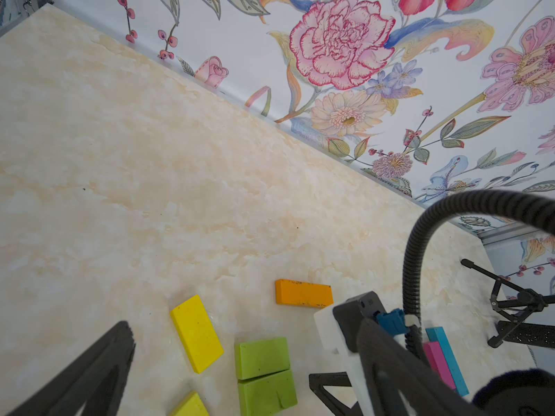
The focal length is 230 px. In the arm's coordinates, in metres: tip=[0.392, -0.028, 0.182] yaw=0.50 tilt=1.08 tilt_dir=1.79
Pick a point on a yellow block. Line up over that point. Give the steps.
Yellow block: at (193, 324)
Where the gripper would land: (166, 346)
Error right in the image ≈ 0.020 m
Error up in the image ≈ 0.018 m
Image right, in the arm's axes = (cos(yaw), sin(yaw)) = (cos(0.50), sin(0.50)) = (0.878, 0.479)
Image up, in the arm's axes = (-sin(yaw), cos(yaw)) = (-0.479, 0.878)
Move = error right × image right + error up × image up = 0.020 × (0.878, 0.479) + 0.018 × (-0.479, 0.878) = (0.009, 0.025) m
Goal = tip + move = (0.392, -0.028) + (0.009, 0.025) = (0.401, -0.003) m
Length of the move = √(0.009² + 0.025²) = 0.027 m
Lined up before moving (within 0.02 m)? 0.027 ≥ 0.02, so no
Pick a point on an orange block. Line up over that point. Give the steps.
Orange block: at (297, 293)
Where the gripper would land: (166, 346)
Error right in the image ≈ 0.152 m
Error up in the image ≈ 0.056 m
Image right, in the arm's axes = (cos(yaw), sin(yaw)) = (cos(0.50), sin(0.50)) = (0.878, 0.479)
Image up, in the arm's axes = (-sin(yaw), cos(yaw)) = (-0.479, 0.878)
Move = error right × image right + error up × image up = 0.152 × (0.878, 0.479) + 0.056 × (-0.479, 0.878) = (0.107, 0.122) m
Goal = tip + move = (0.392, -0.028) + (0.107, 0.122) = (0.499, 0.094) m
Length of the move = √(0.107² + 0.122²) = 0.162 m
Lined up before moving (within 0.02 m)? 0.162 ≥ 0.02, so no
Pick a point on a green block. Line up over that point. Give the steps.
Green block: at (266, 393)
Where the gripper would land: (166, 346)
Error right in the image ≈ 0.103 m
Error up in the image ≈ -0.038 m
Image right, in the arm's axes = (cos(yaw), sin(yaw)) = (cos(0.50), sin(0.50)) = (0.878, 0.479)
Image up, in the arm's axes = (-sin(yaw), cos(yaw)) = (-0.479, 0.878)
Move = error right × image right + error up × image up = 0.103 × (0.878, 0.479) + (-0.038) × (-0.479, 0.878) = (0.109, 0.016) m
Goal = tip + move = (0.392, -0.028) + (0.109, 0.016) = (0.501, -0.012) m
Length of the move = √(0.109² + 0.016²) = 0.110 m
Lined up before moving (within 0.02 m)? 0.110 ≥ 0.02, so no
